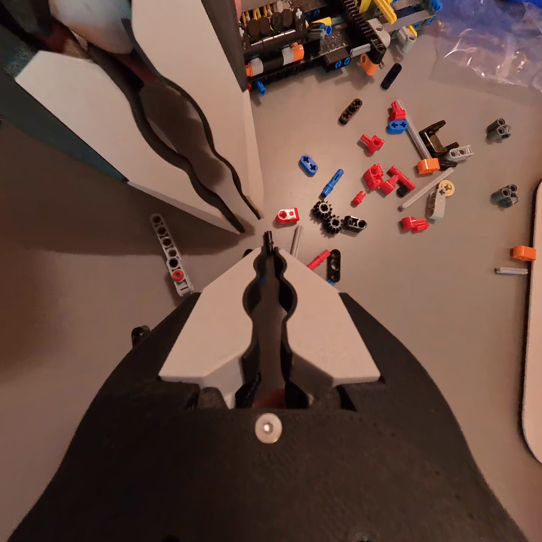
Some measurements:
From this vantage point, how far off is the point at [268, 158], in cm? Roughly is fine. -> 16
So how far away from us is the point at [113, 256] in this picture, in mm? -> 143
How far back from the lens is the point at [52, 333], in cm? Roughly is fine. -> 13
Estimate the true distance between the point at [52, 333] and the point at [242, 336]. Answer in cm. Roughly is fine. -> 13
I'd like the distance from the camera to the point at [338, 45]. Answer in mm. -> 172
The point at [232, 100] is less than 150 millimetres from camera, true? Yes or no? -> Yes.
